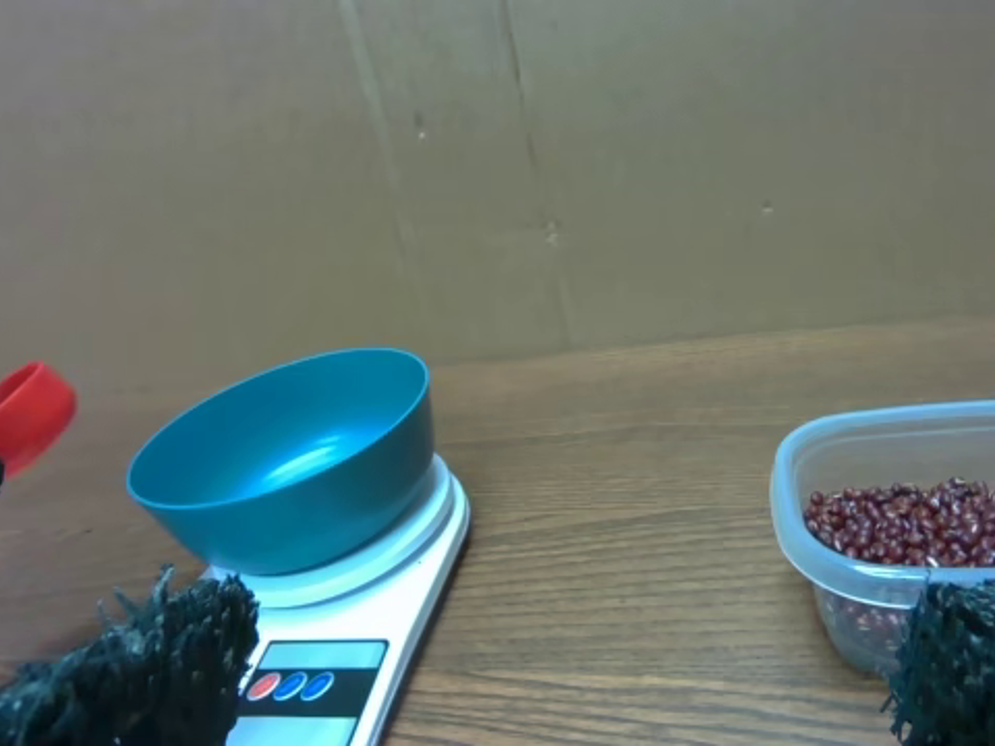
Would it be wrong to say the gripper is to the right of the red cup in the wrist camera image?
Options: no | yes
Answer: no
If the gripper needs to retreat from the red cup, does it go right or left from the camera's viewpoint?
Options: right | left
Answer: right
